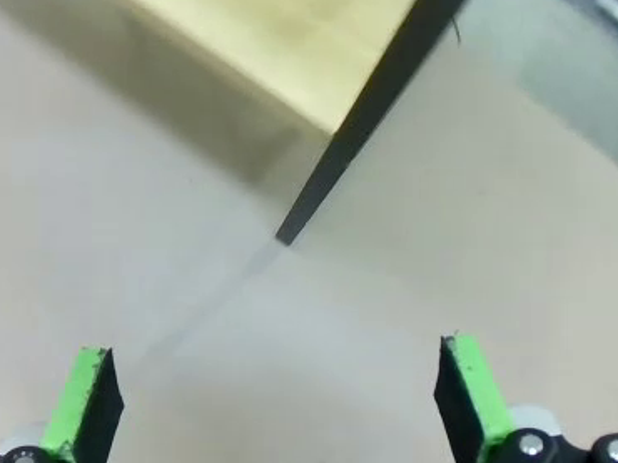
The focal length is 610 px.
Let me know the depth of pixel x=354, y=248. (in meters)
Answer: Approximately 0.384 meters.
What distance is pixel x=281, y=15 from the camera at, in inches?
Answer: Maybe 8.9 inches.
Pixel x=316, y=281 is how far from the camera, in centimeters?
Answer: It's about 37.5 centimeters away.
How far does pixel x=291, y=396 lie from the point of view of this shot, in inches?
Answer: 14.0 inches.
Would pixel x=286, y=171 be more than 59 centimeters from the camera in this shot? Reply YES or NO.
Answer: NO.
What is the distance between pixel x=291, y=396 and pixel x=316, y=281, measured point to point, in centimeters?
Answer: Estimated: 7.3 centimeters.
